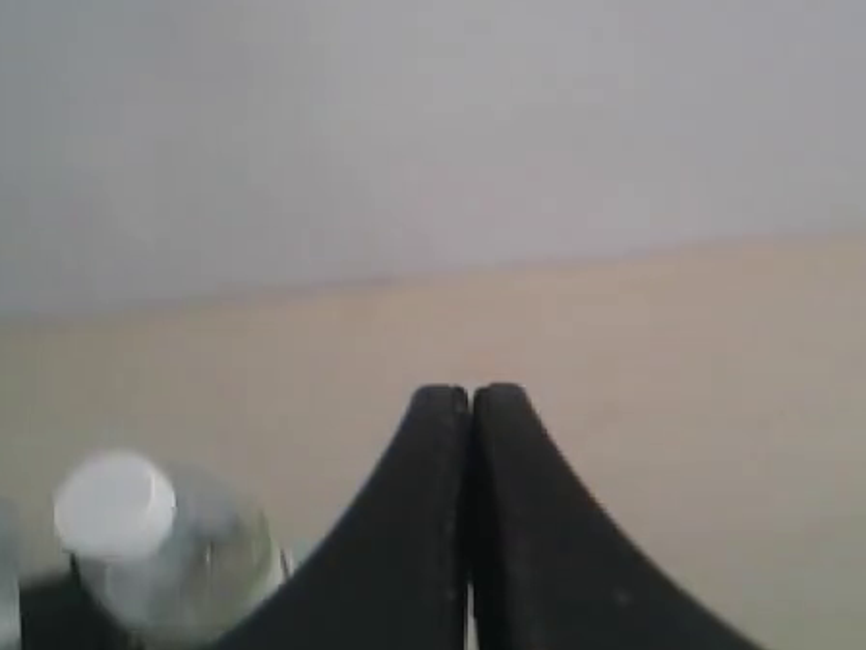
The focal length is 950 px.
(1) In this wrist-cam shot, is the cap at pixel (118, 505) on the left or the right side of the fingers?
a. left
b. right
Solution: a
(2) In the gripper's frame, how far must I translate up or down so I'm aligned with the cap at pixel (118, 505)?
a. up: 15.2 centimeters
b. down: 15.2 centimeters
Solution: b
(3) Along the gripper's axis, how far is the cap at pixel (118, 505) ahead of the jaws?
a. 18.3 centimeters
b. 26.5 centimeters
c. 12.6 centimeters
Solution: a
